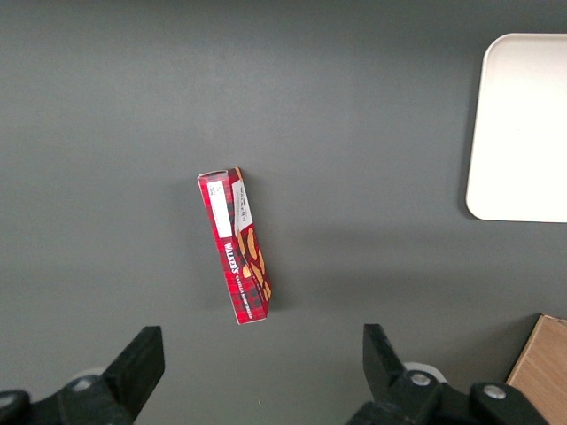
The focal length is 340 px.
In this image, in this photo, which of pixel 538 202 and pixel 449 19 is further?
pixel 538 202

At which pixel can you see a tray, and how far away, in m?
[522, 133], 0.506 m

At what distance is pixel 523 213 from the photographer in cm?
52.7

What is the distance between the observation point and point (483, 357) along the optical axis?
0.575 m

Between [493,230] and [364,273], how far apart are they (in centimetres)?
21.0

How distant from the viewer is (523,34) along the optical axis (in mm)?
480

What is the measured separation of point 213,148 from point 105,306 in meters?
0.329

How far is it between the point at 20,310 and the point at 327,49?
66.2 centimetres

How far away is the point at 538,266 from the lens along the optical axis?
1.779ft

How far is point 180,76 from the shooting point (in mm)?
508

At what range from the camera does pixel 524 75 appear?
49.2 centimetres

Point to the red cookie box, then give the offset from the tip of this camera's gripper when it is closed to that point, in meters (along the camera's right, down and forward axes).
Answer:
[238,243], offset (-0.052, -0.016, 0.307)

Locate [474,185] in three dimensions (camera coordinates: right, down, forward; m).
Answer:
(0.288, -0.048, 0.523)

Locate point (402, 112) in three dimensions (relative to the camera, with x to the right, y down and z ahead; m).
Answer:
(0.173, -0.156, 0.508)

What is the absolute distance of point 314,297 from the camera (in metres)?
0.566

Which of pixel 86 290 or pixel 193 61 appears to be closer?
pixel 193 61

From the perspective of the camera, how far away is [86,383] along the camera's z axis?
10.6 centimetres

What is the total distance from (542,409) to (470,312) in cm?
15.2

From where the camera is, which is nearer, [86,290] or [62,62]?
[62,62]
